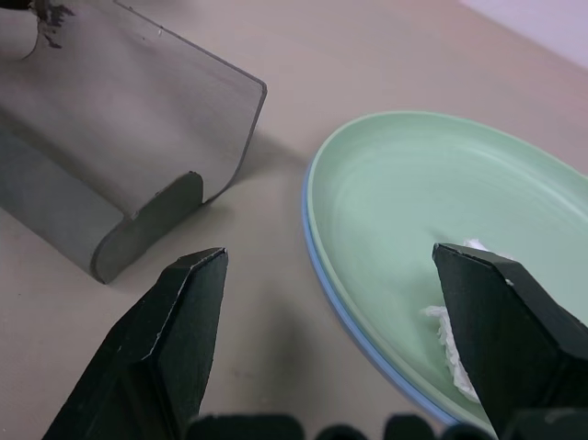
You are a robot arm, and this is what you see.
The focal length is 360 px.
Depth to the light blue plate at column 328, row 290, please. 14 cm
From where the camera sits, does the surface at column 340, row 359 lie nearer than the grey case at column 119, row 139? yes
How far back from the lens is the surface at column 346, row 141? 20 cm
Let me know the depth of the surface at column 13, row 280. 12 cm
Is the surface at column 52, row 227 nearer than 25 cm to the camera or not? yes
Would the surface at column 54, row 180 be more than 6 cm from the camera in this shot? yes
